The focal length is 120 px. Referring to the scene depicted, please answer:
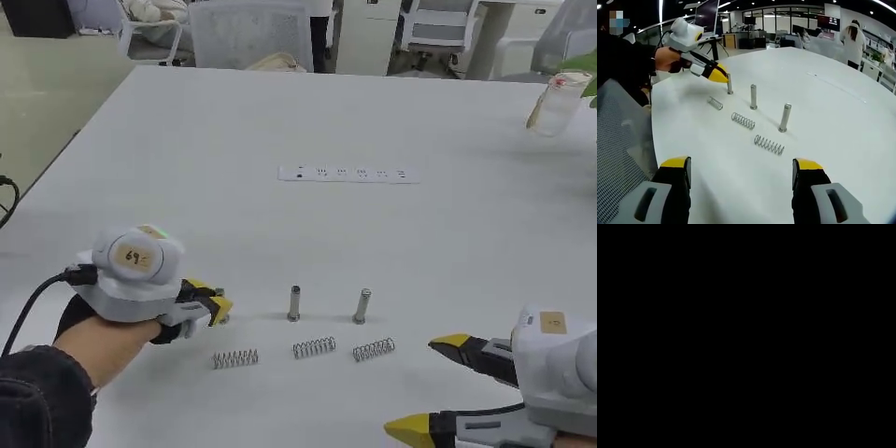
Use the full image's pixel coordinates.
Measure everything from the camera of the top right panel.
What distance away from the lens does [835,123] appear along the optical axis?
0.738 ft

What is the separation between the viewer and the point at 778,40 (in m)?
4.27

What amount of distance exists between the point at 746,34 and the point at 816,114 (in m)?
4.89

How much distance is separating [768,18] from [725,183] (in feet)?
21.23

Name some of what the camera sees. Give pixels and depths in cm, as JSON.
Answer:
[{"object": "monitor", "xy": [707, 8], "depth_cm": 44.7}]

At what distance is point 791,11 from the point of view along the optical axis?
374.4cm

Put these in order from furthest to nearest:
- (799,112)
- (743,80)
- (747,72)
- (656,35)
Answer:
(656,35) > (747,72) > (743,80) > (799,112)

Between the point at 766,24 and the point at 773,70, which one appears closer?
the point at 773,70

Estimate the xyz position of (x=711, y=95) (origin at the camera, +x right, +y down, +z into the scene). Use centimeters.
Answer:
(-10.0, -4.8, 33.3)

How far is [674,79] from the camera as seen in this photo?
0.47 metres

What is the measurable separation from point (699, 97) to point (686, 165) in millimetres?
284

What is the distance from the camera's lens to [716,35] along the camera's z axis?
0.48 m

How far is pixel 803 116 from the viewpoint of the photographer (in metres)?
0.25

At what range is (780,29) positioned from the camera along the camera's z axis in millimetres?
4548

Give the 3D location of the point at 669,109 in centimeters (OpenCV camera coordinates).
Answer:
(-21.7, -0.5, 28.8)

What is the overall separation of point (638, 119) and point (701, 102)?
7.59 inches

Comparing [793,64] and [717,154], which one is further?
[793,64]

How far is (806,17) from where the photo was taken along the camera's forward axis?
11.937ft
